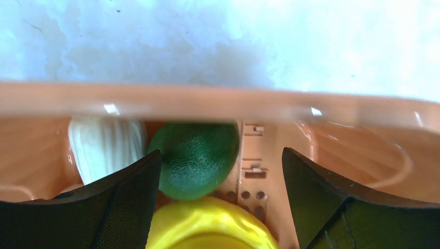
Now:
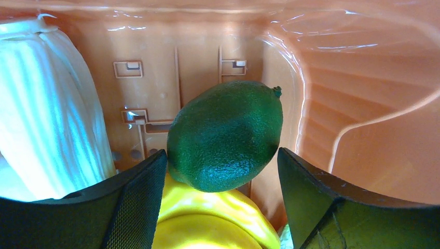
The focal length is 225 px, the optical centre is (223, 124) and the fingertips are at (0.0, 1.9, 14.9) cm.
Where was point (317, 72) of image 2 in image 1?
[322, 139]
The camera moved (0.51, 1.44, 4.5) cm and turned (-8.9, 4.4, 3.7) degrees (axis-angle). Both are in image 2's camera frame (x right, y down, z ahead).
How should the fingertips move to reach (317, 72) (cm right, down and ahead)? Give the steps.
Match in image 1: (322, 139)
Lens distortion: small
With the camera's turn undone = (322, 139) rotated by (8.9, -4.4, -3.7) degrees = (302, 98)
Disparity in y = 98 - 72 = 26 px
Pixels from centre = 98 - 124 = -26 px
Depth = (focal length * move down - pixels from centre * move ahead) / disparity = (225 * 1.44 - (-26) * 4.5) / 26 = (324 - (-117)) / 26 = 441 / 26 = 17.0 cm
Right of the camera = (x - centre x) * depth / focal length = (317 - 223) * 17.0 / 225 = 7.1 cm
Down from the camera = (y - centre y) * depth / focal length = (72 - 124) * 17.0 / 225 = -3.9 cm
From the fingertips = (right, down, depth) - fingertips = (7.1, -3.9, 17.0) - (0.0, 1.9, 14.9) = (7.1, -5.8, 2.1) cm
Would closing now pinch that exact spot? no
